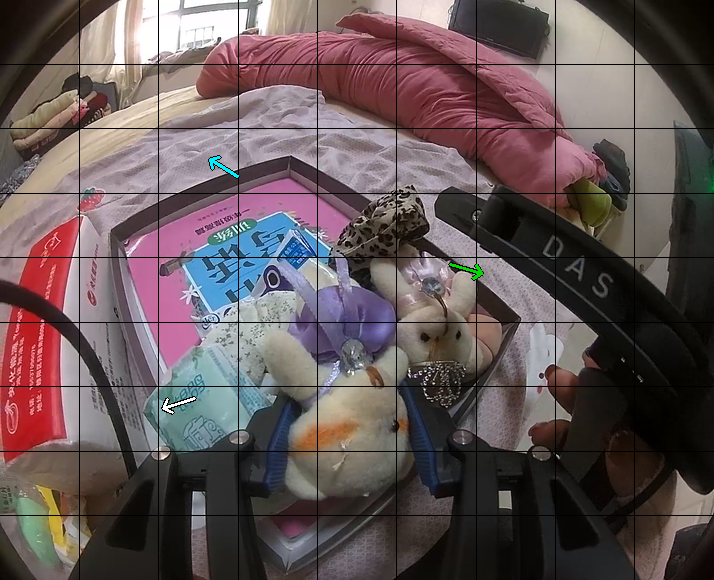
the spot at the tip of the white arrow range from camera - 3.5 inches
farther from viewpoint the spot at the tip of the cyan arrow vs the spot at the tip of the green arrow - The spot at the tip of the cyan arrow
